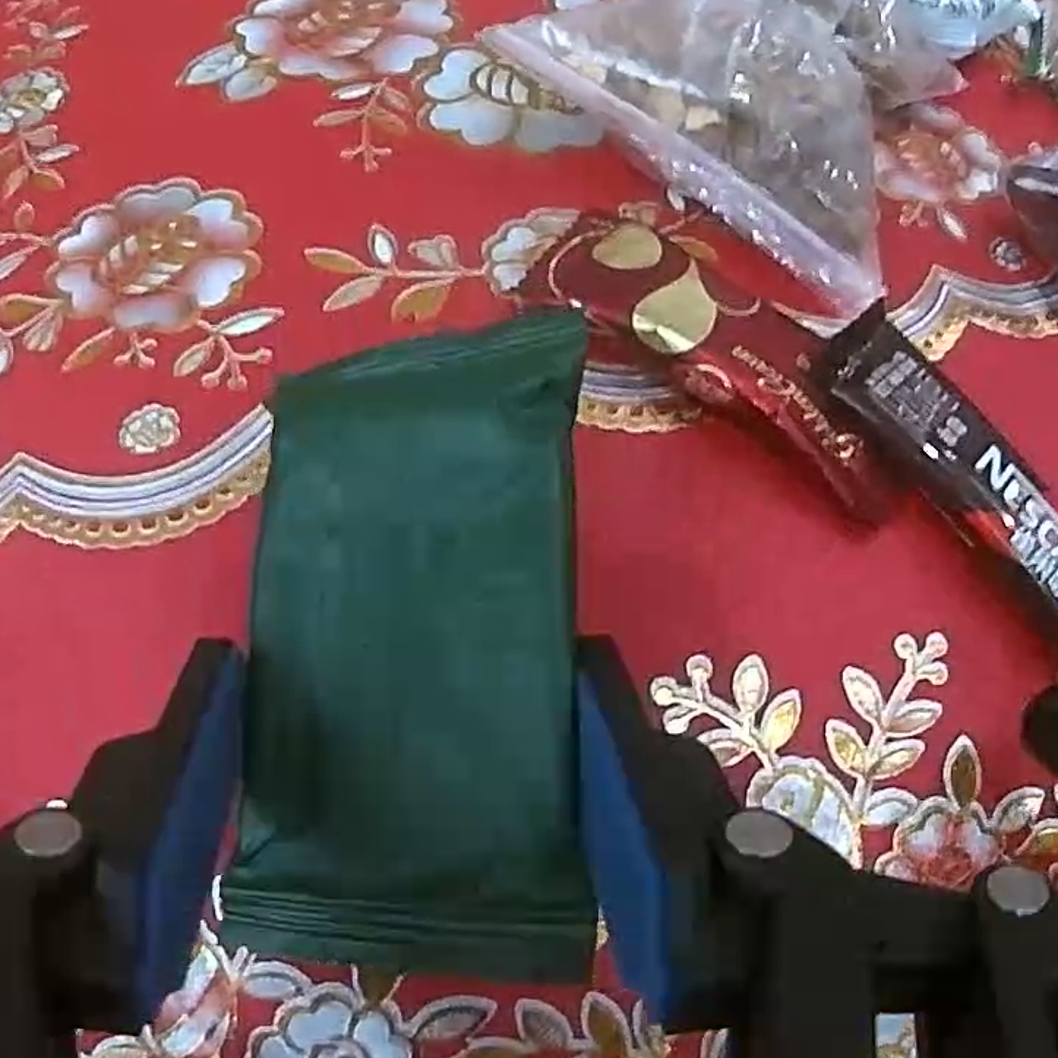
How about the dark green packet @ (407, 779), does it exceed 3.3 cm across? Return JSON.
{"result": true}
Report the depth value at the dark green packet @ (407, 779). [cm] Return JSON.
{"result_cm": 11}
